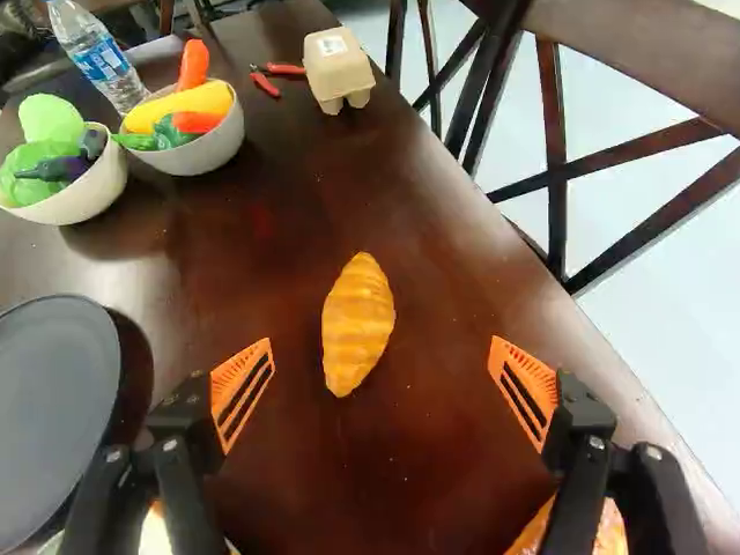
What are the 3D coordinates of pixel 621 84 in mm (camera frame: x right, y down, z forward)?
(1456, -1231, 1612)

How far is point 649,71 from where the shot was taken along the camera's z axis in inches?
12.21

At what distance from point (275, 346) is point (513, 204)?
128.8cm

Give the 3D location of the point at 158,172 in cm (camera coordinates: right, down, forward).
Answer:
(-34.0, -17.7, 41.8)

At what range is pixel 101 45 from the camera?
347 millimetres

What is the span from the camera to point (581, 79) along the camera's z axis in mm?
1659

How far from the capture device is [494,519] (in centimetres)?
20.6

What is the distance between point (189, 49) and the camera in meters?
0.37

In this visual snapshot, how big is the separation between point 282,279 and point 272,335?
0.219 feet

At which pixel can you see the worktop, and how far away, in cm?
[289, 220], 35.5 cm

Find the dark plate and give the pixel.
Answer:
(53,406)

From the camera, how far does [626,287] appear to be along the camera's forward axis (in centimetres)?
104.3

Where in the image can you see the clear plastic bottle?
(96, 49)

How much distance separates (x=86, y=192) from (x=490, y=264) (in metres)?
0.51

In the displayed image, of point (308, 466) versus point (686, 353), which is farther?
point (686, 353)

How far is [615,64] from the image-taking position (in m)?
0.34

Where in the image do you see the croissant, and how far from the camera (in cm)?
(360,324), 24.1 cm

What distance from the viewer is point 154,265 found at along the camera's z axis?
339 millimetres

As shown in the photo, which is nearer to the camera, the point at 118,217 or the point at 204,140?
the point at 204,140

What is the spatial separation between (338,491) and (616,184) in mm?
1676

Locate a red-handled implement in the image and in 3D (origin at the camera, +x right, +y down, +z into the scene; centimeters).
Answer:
(278, 72), at (-19.3, -40.6, 51.3)

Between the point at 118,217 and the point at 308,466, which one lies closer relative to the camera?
the point at 308,466
